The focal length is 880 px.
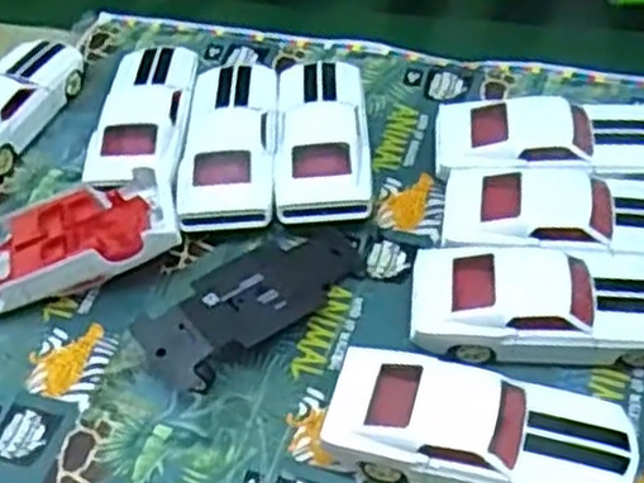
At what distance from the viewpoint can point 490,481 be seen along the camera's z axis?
360 millimetres

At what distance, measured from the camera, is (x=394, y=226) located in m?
0.483

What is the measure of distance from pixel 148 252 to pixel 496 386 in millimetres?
189

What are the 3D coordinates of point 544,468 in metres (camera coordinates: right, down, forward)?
(0.092, 0.094, 0.362)

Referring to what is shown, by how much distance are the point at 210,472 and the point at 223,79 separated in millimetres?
249

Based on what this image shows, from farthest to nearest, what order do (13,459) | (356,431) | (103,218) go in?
(103,218)
(13,459)
(356,431)

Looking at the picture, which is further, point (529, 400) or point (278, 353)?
point (278, 353)

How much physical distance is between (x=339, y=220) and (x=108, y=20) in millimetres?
269

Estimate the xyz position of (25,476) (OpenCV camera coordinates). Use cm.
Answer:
(-13.7, 10.9, 40.7)

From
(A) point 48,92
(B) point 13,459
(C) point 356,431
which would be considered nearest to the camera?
(C) point 356,431

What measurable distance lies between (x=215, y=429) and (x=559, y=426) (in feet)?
0.515

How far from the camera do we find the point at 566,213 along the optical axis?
1.424 ft

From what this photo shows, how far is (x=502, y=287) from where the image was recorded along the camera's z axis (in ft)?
1.336

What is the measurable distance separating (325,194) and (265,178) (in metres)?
0.035

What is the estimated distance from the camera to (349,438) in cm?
37.6

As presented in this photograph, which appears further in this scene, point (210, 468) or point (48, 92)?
point (48, 92)

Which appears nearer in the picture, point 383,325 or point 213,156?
point 383,325

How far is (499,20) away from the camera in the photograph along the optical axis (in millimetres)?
659

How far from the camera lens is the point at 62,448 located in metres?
0.415

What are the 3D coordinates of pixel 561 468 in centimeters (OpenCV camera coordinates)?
(9.9, 9.4, 36.3)

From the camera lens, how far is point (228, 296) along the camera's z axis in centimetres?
43.6

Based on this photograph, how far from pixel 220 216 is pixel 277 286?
0.191ft

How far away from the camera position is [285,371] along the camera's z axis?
0.430 m
